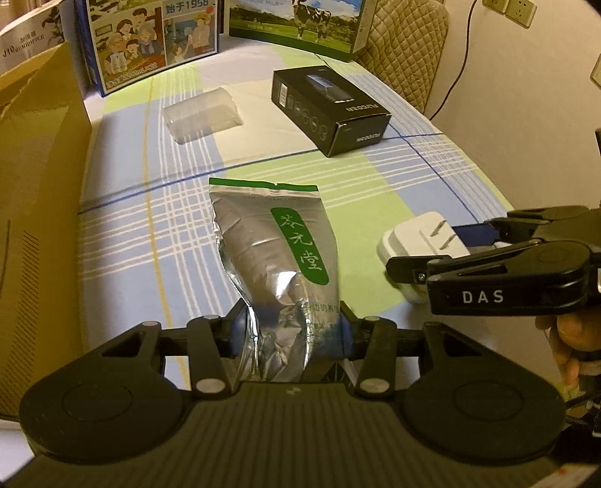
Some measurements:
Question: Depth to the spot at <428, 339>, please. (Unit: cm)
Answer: 7.8 cm

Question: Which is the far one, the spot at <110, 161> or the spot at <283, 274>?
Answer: the spot at <110, 161>

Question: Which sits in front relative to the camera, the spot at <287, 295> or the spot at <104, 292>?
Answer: the spot at <287, 295>

